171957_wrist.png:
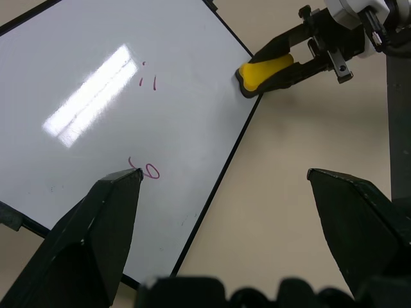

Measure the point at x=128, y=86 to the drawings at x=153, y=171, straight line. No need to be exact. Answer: 7 cm
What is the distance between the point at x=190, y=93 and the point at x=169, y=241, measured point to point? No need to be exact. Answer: 13 cm
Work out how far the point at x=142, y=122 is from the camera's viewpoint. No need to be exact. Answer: 20 cm
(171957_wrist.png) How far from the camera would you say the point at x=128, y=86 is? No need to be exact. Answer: 20 cm
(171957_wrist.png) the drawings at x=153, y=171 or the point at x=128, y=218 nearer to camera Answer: the point at x=128, y=218
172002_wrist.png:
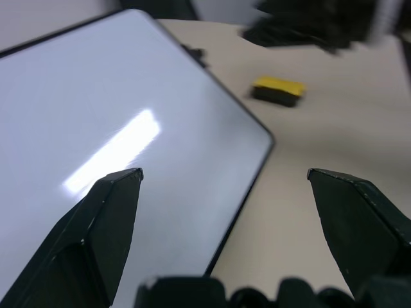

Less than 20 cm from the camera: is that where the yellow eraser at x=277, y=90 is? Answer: no
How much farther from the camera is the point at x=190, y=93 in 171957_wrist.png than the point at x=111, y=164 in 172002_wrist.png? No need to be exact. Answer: 6 cm
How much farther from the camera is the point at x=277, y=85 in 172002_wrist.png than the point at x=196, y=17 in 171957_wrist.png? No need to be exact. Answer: 9 cm
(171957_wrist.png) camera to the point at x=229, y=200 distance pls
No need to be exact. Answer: 22 cm
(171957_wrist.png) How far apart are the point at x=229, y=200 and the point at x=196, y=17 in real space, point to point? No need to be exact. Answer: 19 cm
